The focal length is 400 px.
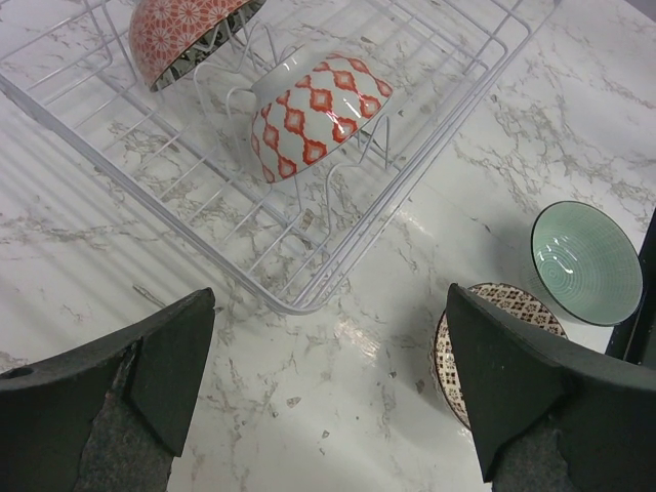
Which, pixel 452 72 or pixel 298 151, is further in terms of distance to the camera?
pixel 452 72

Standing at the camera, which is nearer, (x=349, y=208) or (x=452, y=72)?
(x=349, y=208)

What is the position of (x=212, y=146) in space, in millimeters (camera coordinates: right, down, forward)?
(-109, -91, 359)

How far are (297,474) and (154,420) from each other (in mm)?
221

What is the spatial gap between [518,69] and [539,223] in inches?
10.10

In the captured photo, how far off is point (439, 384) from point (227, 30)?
338 mm

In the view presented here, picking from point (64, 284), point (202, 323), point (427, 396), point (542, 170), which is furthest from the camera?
point (542, 170)

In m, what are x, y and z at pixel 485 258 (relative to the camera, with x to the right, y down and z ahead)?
(0.145, 0.011, 0.384)

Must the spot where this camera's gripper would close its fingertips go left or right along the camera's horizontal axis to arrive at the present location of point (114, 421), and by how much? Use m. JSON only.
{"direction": "left", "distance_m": 0.043}

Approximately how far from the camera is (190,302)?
12.5 cm

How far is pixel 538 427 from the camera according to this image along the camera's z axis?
0.269 ft

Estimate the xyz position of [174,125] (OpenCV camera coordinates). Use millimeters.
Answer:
(-142, -109, 357)

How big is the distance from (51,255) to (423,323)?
0.979 ft

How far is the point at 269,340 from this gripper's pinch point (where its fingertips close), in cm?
17.8

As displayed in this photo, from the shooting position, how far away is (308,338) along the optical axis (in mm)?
319

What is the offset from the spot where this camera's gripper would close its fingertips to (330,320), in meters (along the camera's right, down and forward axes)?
(-0.001, 0.041, 0.179)

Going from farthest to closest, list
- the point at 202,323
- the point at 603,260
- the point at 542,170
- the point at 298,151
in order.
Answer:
the point at 542,170
the point at 603,260
the point at 298,151
the point at 202,323

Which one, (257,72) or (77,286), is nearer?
(77,286)

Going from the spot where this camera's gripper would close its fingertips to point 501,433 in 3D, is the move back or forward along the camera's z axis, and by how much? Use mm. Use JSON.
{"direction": "back", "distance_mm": 49}

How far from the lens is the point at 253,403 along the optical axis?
0.294 metres

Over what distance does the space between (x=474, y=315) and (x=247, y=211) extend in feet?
0.850

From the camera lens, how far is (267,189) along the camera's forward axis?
14.03 inches

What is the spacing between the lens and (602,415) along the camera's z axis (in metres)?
0.062

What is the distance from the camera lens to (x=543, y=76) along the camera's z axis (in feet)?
1.644

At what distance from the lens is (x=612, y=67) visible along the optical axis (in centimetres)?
54.3

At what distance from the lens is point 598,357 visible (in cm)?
8.3
